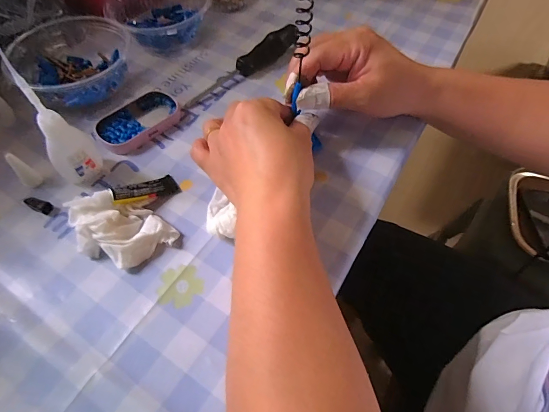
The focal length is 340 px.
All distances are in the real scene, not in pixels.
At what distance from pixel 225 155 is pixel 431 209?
105.1 centimetres

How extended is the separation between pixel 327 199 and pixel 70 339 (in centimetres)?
21.2

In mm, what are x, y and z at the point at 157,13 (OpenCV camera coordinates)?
(-143, -235, 417)

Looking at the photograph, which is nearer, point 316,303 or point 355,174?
point 316,303

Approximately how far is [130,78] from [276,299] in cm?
31.0

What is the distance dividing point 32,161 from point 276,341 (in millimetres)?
277

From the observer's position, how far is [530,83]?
1.003ft

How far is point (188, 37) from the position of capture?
402mm

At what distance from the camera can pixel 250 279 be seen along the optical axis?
194mm

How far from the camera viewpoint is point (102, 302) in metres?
0.240

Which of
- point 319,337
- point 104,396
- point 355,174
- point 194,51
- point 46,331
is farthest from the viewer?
point 194,51

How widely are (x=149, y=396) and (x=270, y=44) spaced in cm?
34.8

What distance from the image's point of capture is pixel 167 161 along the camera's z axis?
311mm

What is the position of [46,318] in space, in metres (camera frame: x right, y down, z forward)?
(-0.156, 0.077, 0.234)

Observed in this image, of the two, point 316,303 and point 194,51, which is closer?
point 316,303

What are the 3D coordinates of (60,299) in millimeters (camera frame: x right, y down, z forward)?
(-151, 66, 241)

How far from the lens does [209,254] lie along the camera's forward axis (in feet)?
0.859

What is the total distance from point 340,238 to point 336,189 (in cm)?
4.8

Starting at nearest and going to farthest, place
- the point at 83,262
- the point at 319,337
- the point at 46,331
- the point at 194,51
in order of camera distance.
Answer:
the point at 319,337, the point at 46,331, the point at 83,262, the point at 194,51

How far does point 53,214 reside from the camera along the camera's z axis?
0.282 meters

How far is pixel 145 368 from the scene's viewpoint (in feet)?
0.711

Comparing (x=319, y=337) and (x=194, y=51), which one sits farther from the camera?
(x=194, y=51)

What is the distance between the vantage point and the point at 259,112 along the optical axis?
24.5 cm
